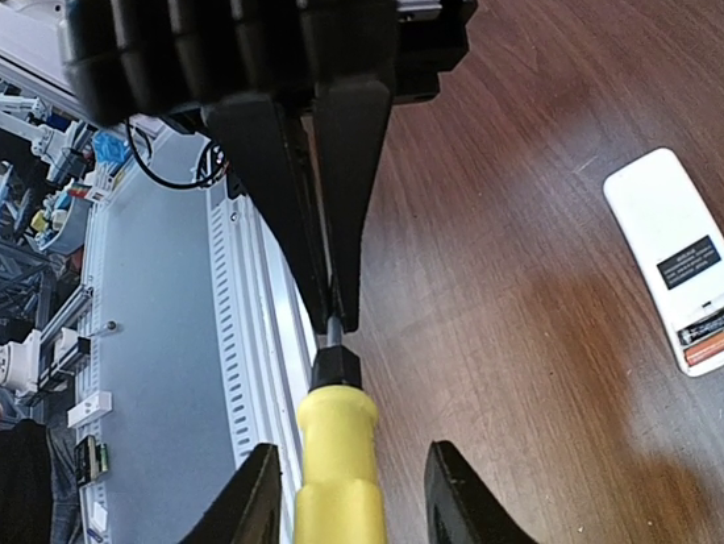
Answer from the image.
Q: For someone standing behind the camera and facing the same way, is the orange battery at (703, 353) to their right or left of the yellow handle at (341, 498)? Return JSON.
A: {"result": "right"}
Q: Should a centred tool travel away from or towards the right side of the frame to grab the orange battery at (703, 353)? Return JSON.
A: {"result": "towards"}
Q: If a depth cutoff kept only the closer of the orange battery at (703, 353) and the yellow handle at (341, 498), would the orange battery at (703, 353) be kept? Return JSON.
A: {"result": "no"}
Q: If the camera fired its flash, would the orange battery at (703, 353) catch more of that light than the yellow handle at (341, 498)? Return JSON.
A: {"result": "no"}
